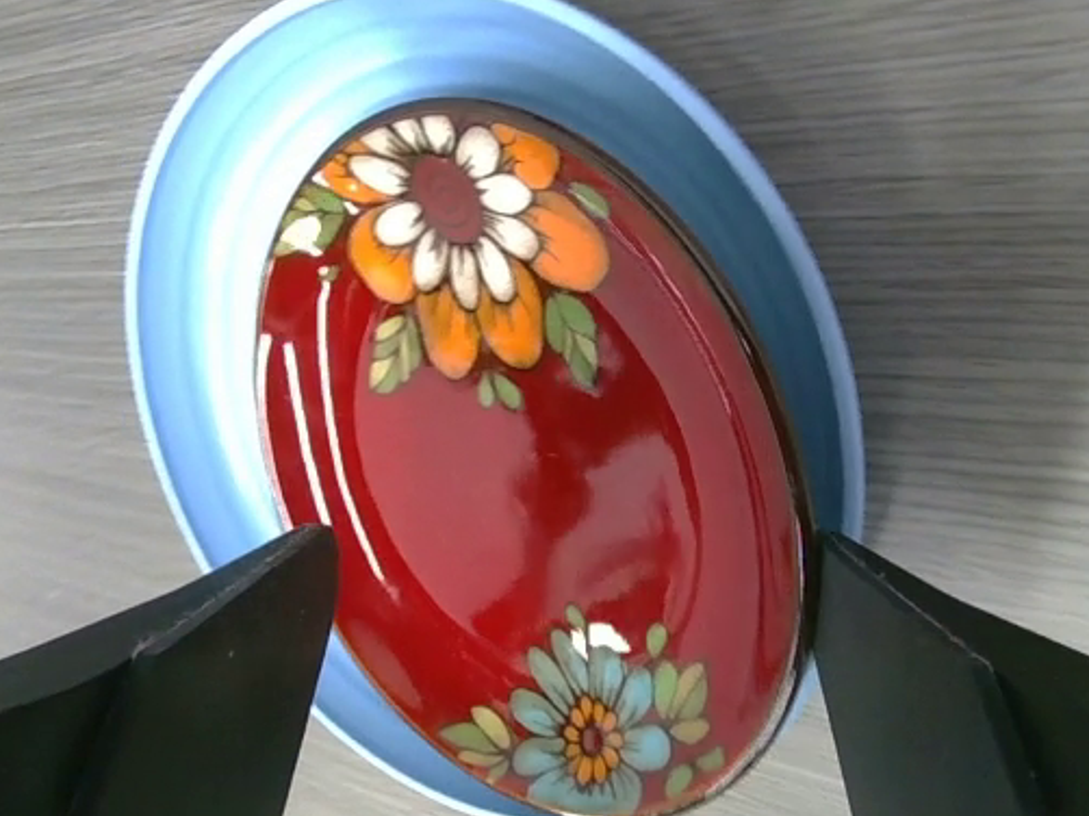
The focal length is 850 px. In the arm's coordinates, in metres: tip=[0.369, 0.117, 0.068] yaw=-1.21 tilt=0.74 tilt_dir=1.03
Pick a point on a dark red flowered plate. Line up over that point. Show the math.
Dark red flowered plate: at (534, 467)
Spot straight below the gripper: (585, 531)
Error right in the picture ≈ -0.011 m
Error up in the picture ≈ 0.010 m
Picture right, in the arm's axes = (cos(yaw), sin(yaw)) = (cos(-1.21), sin(-1.21)) = (0.353, -0.936)
Picture up, in the arm's axes = (-sin(yaw), cos(yaw)) = (0.936, 0.353)
Move = error right * picture right + error up * picture up = -0.011 * (0.353, -0.936) + 0.010 * (0.936, 0.353) = (0.005, 0.014) m
Target = tip + move = (0.369, 0.117) + (0.005, 0.014) = (0.374, 0.131) m
Length of the move = sqrt(0.005^2 + 0.014^2) = 0.015 m
Lined up already (within 0.02 m)? 0.015 < 0.02, so yes
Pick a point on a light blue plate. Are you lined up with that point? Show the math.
Light blue plate: at (187, 250)
Spot straight below the gripper: (585, 531)
Error right in the picture ≈ -0.129 m
Error up in the picture ≈ 0.042 m
Picture right, in the arm's axes = (cos(yaw), sin(yaw)) = (cos(-1.21), sin(-1.21)) = (0.353, -0.936)
Picture up, in the arm's axes = (-sin(yaw), cos(yaw)) = (0.936, 0.353)
Move = error right * picture right + error up * picture up = -0.129 * (0.353, -0.936) + 0.042 * (0.936, 0.353) = (-0.006, 0.136) m
Target = tip + move = (0.369, 0.117) + (-0.006, 0.136) = (0.363, 0.253) m
Length of the move = sqrt((-0.006)^2 + 0.136^2) = 0.136 m
Lined up (within 0.02 m)? 0.136 >= 0.02, so no
